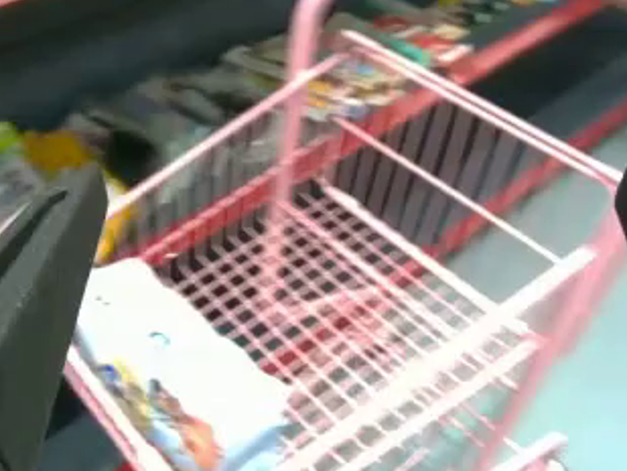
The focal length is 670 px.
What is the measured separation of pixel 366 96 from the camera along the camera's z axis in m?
1.101

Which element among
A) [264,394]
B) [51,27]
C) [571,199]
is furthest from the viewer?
[571,199]

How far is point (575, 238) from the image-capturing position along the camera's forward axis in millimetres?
1614

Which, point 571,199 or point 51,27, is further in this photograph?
point 571,199

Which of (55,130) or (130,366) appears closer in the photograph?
(130,366)

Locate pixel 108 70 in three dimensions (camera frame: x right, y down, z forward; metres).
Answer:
(-0.330, -0.267, 1.074)

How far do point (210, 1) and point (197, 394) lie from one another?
80.0cm

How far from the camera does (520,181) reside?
1629mm

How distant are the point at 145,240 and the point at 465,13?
2.508 ft

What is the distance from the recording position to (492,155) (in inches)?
57.35

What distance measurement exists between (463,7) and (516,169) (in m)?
0.455

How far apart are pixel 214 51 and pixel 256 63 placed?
0.361ft

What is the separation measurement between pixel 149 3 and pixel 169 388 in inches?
28.61

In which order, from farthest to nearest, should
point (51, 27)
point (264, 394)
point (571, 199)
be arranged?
point (571, 199) > point (51, 27) > point (264, 394)

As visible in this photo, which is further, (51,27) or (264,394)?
(51,27)

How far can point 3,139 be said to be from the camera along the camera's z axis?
38.42 inches

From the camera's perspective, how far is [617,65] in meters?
1.946

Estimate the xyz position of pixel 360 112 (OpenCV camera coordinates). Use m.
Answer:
(0.078, -0.200, 1.091)

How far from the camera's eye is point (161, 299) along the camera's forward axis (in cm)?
59.7

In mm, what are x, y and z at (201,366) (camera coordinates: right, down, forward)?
(-90, 107, 550)

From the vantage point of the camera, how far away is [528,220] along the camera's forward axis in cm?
166.3

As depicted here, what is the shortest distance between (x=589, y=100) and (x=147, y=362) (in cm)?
166.1

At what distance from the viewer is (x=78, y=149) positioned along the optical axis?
0.977m
